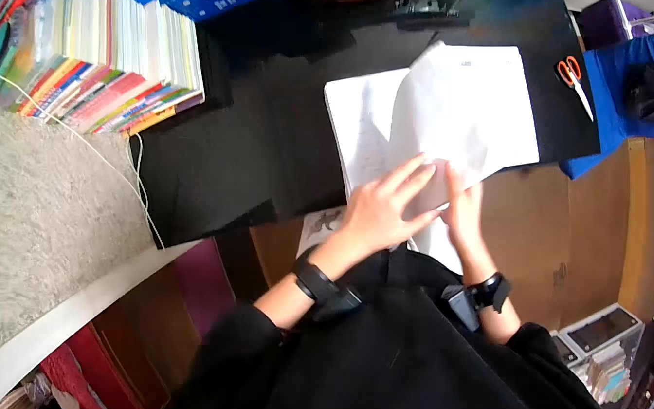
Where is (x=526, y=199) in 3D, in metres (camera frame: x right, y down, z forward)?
(1.162, -0.044, 1.472)

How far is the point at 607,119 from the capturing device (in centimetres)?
76.7

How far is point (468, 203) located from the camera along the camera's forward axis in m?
0.341

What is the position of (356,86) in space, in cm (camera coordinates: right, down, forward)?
(5.5, -24.0, 56.9)

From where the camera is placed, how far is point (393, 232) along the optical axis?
370 mm

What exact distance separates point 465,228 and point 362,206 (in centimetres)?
13.3

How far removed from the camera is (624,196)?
44.82 inches

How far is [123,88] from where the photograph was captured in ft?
1.545

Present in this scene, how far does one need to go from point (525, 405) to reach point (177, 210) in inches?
39.54

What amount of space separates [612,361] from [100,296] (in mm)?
2314

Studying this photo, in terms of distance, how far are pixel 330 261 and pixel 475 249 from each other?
189mm

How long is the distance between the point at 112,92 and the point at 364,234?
574 millimetres

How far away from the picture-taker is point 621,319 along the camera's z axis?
3.951ft

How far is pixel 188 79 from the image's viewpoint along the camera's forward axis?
59.5 cm

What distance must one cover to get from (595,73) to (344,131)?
1.110 m

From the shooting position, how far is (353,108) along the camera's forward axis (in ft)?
1.904

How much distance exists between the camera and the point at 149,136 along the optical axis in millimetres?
780

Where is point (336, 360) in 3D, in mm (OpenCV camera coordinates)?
(8, 160, 278)
